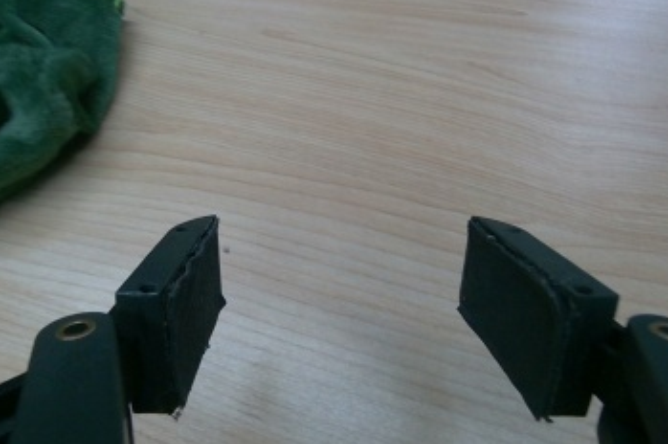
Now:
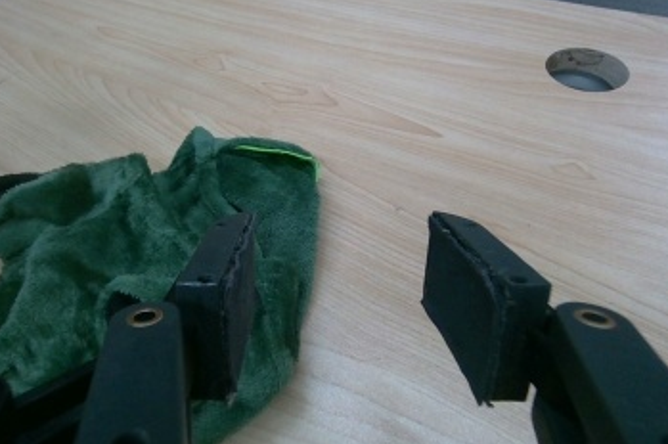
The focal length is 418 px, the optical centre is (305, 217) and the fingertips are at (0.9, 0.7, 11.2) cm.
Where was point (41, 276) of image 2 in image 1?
out of view
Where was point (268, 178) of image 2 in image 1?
out of view
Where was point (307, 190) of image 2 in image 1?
[104, 8]
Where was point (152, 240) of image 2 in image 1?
out of view
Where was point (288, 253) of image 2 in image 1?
[83, 50]
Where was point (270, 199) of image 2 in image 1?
[65, 14]
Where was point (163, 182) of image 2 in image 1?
out of view
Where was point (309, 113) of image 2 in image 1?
out of view
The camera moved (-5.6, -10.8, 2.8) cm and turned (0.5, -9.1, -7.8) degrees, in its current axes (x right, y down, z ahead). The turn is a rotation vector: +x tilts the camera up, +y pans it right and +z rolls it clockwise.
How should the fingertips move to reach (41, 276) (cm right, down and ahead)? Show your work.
Match in image 1: out of view, so can't triangulate
Depth by eye: about 18.0 cm
Right of the camera = (x - centre x) * depth / focal length = (41 - 305) * 18.0 / 418 = -11.4 cm
Down from the camera = (y - centre y) * depth / focal length = (276 - 217) * 18.0 / 418 = 2.5 cm
Offset = (right, down, depth) - fingertips = (-11.4, 2.5, 18.0) - (0.9, 0.7, 11.2) = (-12.3, 1.8, 6.8) cm
Between the fingers? no
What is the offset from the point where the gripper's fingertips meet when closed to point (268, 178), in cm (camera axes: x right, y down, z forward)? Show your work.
Match in image 1: out of view, so can't triangulate
Depth by eye: about 20.7 cm
Right of the camera = (x - centre x) * depth / focal length = (268 - 305) * 20.7 / 418 = -1.8 cm
Down from the camera = (y - centre y) * depth / focal length = (178 - 217) * 20.7 / 418 = -1.9 cm
Offset = (right, down, depth) - fingertips = (-1.8, -1.9, 20.7) - (0.9, 0.7, 11.2) = (-2.7, -2.6, 9.5) cm
Between the fingers? no
